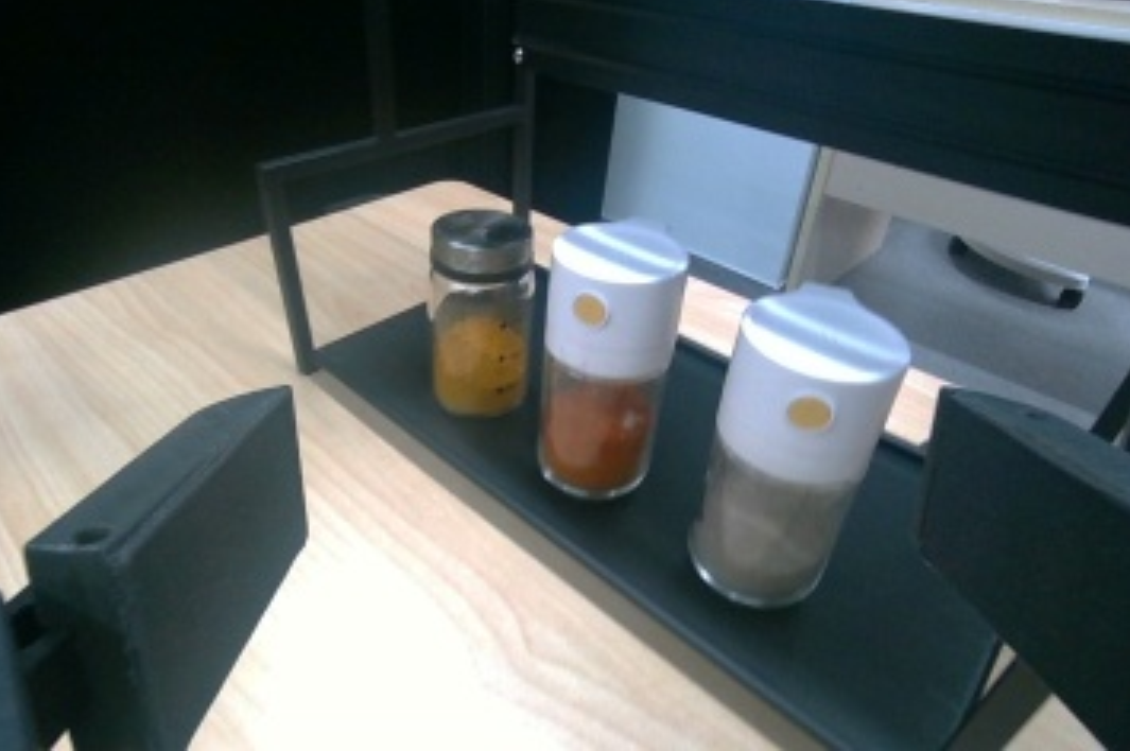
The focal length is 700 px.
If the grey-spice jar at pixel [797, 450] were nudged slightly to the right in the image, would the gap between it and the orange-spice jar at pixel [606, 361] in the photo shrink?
no
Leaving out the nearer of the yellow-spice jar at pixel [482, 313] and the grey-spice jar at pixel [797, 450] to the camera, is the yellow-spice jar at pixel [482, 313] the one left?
yes
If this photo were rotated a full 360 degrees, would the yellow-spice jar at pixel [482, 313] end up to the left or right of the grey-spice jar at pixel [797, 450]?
left
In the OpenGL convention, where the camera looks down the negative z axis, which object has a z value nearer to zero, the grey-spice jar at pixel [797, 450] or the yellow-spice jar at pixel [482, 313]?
the grey-spice jar
